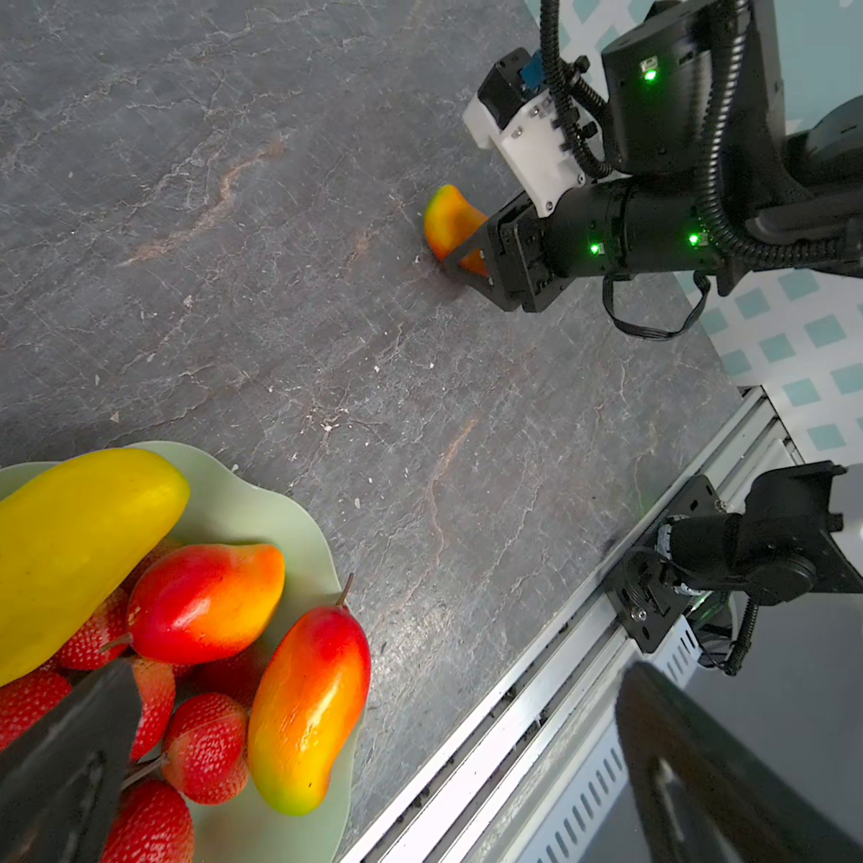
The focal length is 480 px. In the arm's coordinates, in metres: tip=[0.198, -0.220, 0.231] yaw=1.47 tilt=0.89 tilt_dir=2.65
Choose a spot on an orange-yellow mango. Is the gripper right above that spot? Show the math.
Orange-yellow mango: pixel (312, 709)
Going straight down, the gripper lands at: (230, 640)
Gap right in the image ~ 0.036 m
Gap up in the image ~ -0.027 m
Image right, in the arm's axes = (cos(yaw), sin(yaw)) = (cos(1.47), sin(1.47)) = (0.101, 0.995)
Image up, in the arm's axes = (-sin(yaw), cos(yaw)) = (-0.995, 0.101)
Move = gap right * image right + gap up * image up = 0.036 * (0.101, 0.995) + (-0.027) * (-0.995, 0.101) = (0.031, 0.033) m
New position = tip + move = (0.198, -0.220) + (0.031, 0.033) = (0.229, -0.187) m
Length of the move = sqrt(0.031**2 + 0.033**2) = 0.045 m
Lined up (within 0.02 m)? 0.045 >= 0.02, so no
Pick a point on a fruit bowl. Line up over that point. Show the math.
Fruit bowl: pixel (244, 493)
Going straight down, the gripper lands at: (230, 640)
Gap right in the image ~ 0.003 m
Gap up in the image ~ 0.066 m
Image right, in the arm's axes = (cos(yaw), sin(yaw)) = (cos(1.47), sin(1.47)) = (0.101, 0.995)
Image up, in the arm's axes = (-sin(yaw), cos(yaw)) = (-0.995, 0.101)
Move = gap right * image right + gap up * image up = 0.003 * (0.101, 0.995) + 0.066 * (-0.995, 0.101) = (-0.065, 0.010) m
New position = tip + move = (0.198, -0.220) + (-0.065, 0.010) = (0.133, -0.210) m
Length of the move = sqrt((-0.065)**2 + 0.010**2) = 0.066 m
Lined up already (within 0.02 m)? 0.066 >= 0.02, so no
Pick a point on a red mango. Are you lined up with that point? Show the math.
Red mango: pixel (206, 599)
Going straight down, the gripper lands at: (230, 640)
Gap right in the image ~ -0.013 m
Gap up in the image ~ 0.017 m
Image right, in the arm's axes = (cos(yaw), sin(yaw)) = (cos(1.47), sin(1.47)) = (0.101, 0.995)
Image up, in the arm's axes = (-sin(yaw), cos(yaw)) = (-0.995, 0.101)
Move = gap right * image right + gap up * image up = -0.013 * (0.101, 0.995) + 0.017 * (-0.995, 0.101) = (-0.018, -0.011) m
New position = tip + move = (0.198, -0.220) + (-0.018, -0.011) = (0.180, -0.231) m
Length of the move = sqrt((-0.018)**2 + (-0.011)**2) = 0.021 m
Lined up (within 0.02 m)? 0.021 >= 0.02, so no
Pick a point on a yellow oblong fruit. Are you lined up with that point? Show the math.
Yellow oblong fruit: pixel (11, 582)
Going straight down, the gripper lands at: (230, 640)
Gap right in the image ~ -0.082 m
Gap up in the image ~ 0.022 m
Image right, in the arm's axes = (cos(yaw), sin(yaw)) = (cos(1.47), sin(1.47)) = (0.101, 0.995)
Image up, in the arm's axes = (-sin(yaw), cos(yaw)) = (-0.995, 0.101)
Move = gap right * image right + gap up * image up = -0.082 * (0.101, 0.995) + 0.022 * (-0.995, 0.101) = (-0.030, -0.079) m
New position = tip + move = (0.198, -0.220) + (-0.030, -0.079) = (0.168, -0.299) m
Length of the move = sqrt((-0.030)**2 + (-0.079)**2) = 0.085 m
Lined up (within 0.02 m)? 0.085 >= 0.02, so no
